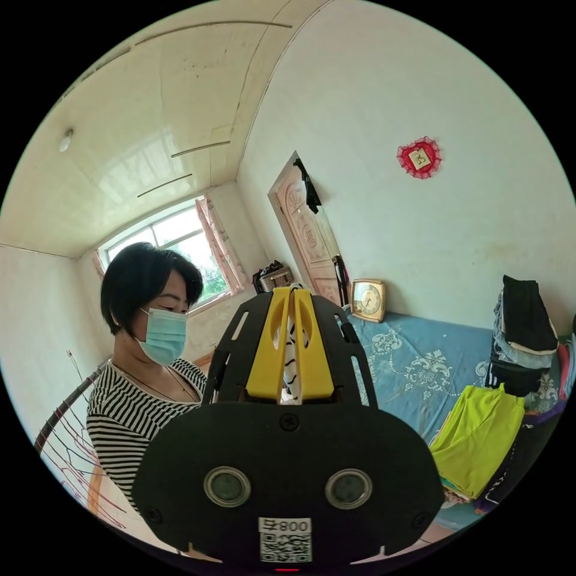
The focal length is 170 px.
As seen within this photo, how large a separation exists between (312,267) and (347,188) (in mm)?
1464

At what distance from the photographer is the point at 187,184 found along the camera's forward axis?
9.136ft

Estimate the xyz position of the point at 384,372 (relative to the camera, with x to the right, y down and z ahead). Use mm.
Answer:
(590, 494, 887)

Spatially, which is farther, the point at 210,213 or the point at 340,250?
the point at 210,213

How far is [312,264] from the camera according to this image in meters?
2.594

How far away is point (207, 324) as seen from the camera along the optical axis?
348.3cm

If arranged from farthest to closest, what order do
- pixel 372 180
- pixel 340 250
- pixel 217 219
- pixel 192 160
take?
pixel 217 219, pixel 192 160, pixel 340 250, pixel 372 180

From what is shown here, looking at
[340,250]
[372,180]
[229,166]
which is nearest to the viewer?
[372,180]

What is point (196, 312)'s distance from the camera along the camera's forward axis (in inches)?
134.02

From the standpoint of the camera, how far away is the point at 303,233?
7.848ft

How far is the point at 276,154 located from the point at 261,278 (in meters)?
2.004

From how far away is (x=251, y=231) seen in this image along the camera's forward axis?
3.745m

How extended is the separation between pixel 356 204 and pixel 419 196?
57.9 centimetres

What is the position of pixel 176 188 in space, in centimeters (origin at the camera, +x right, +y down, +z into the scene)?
(-240.6, -222.7, 269.6)

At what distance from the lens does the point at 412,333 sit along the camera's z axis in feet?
3.450

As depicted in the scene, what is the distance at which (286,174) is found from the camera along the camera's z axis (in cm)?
202.2

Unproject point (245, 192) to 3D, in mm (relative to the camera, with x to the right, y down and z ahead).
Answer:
(-1028, -2299, 3410)

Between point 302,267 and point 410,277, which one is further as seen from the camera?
point 302,267

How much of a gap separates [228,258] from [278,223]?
4.697 ft

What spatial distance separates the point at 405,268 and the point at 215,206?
3.962 m

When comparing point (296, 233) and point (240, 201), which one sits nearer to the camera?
point (296, 233)

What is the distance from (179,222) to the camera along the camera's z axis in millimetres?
3444

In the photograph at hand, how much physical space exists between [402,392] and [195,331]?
3856 millimetres
